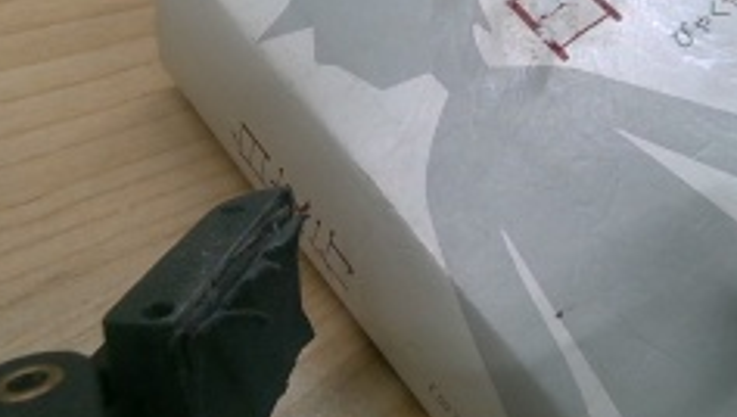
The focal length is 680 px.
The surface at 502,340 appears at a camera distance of 9.2 cm.
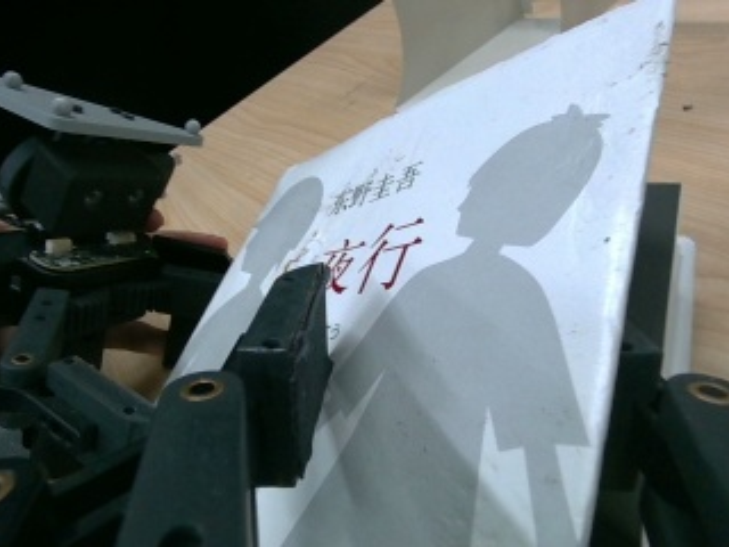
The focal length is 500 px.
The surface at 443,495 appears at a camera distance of 7.3 cm.
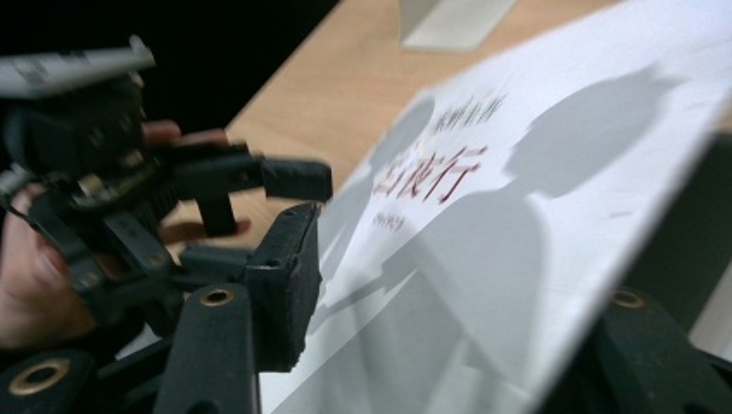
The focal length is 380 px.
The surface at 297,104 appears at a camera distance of 39.4 cm.
